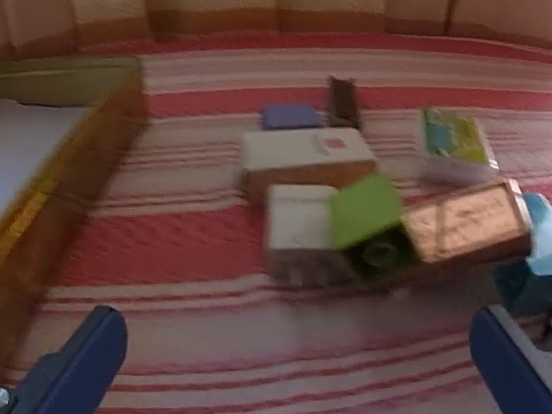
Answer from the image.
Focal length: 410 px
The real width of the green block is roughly 1.2 in.
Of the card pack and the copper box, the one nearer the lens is the copper box.
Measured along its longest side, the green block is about 1.8 in.
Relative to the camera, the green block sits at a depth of 6.8 in.
